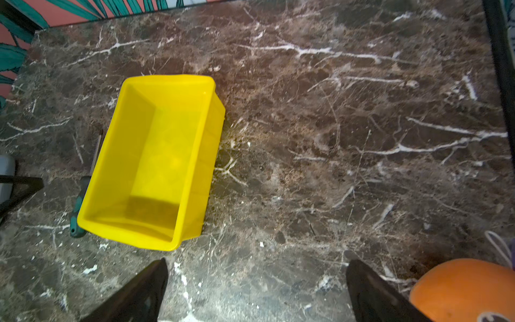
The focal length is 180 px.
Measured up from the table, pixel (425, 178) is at 0.0 cm.
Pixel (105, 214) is 4.8 cm above the table.
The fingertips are 18.9 cm off the table.
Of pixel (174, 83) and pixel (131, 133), pixel (174, 83) is higher.
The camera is 29.0 cm above the table.
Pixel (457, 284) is 6.4 cm above the table.
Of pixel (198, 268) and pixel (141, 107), pixel (141, 107) is higher.
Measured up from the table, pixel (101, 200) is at 6.2 cm.
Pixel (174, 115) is 1.6 cm above the table.
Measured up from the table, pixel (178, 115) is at 1.5 cm.
